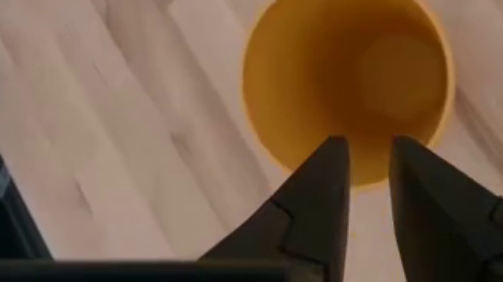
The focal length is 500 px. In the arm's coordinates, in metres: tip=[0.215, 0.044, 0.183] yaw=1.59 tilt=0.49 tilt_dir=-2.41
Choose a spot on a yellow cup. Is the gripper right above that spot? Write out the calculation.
Yellow cup: pixel (347, 74)
Going straight down, the gripper lands at: (459, 102)
Offset right in the image ≈ -0.066 m
Offset up in the image ≈ 0.017 m
Image right, in the arm's axes = (cos(yaw), sin(yaw)) = (cos(1.59), sin(1.59)) = (-0.019, 1.000)
Image up, in the arm's axes = (-sin(yaw), cos(yaw)) = (-1.000, -0.019)
Move = offset right × image right + offset up × image up = -0.066 × (-0.019, 1.000) + 0.017 × (-1.000, -0.019) = (-0.016, -0.066) m
New position = tip + move = (0.215, 0.044) + (-0.016, -0.066) = (0.199, -0.022) m
Distance to move = √((-0.016)² + (-0.066)²) = 0.068 m
Lined up (within 0.02 m)? 0.068 ≥ 0.02, so no
